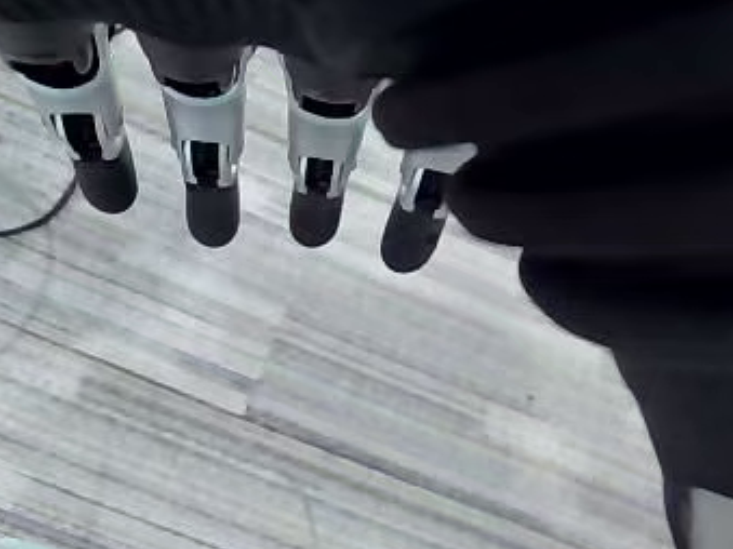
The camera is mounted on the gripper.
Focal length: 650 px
Along the camera's viewing axis, the spot at column 87, row 526 is 48.5 centimeters out.
Measured from the camera, the spot at column 401, row 433 is 57.0 centimeters away.
Comparing the spot at column 327, row 141 and the spot at column 267, row 273, the smaller distance from the camera belongs to the spot at column 327, row 141.
The Euclidean distance from the spot at column 55, row 219 to the spot at column 491, row 496 measures 46.4 centimeters.
As for the spot at column 55, row 219 and the spot at column 584, row 68, the farther away is the spot at column 55, row 219.
The camera is separated from the spot at column 491, row 496 by 55.9 centimeters.
